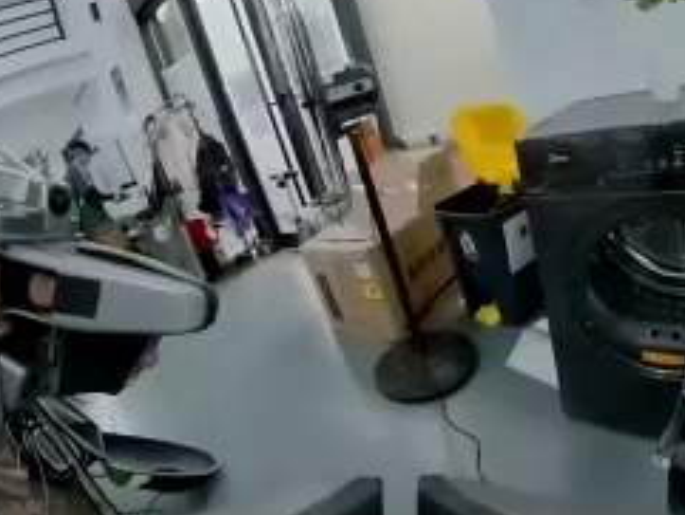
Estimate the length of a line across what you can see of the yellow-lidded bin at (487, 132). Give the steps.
Physical size ≈ 32.0 cm
Opposite edges: (480, 179), (491, 106)
Size in the image = √((491 - 480)² + (179 - 106)²) = 74 px
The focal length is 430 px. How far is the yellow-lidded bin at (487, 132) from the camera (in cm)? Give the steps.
Depth = focal length · physical size / size in the image = 430 · 32.0 / 74 = 185.9 cm
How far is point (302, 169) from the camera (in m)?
3.077
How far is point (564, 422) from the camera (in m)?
1.234
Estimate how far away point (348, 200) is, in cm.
220.1
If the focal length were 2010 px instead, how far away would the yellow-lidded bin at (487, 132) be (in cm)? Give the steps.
Depth = focal length · physical size / size in the image = 2010 · 32.0 / 74 = 869.2 cm
